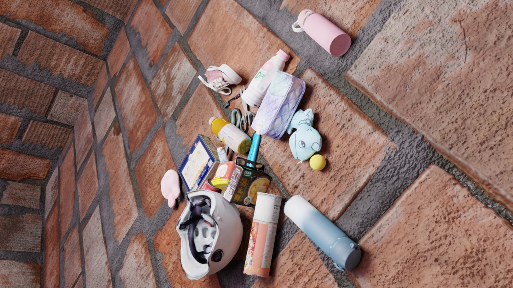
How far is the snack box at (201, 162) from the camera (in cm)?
134.2
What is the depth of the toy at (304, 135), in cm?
98.5
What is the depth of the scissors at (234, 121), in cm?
128.2
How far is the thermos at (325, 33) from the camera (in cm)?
102.2
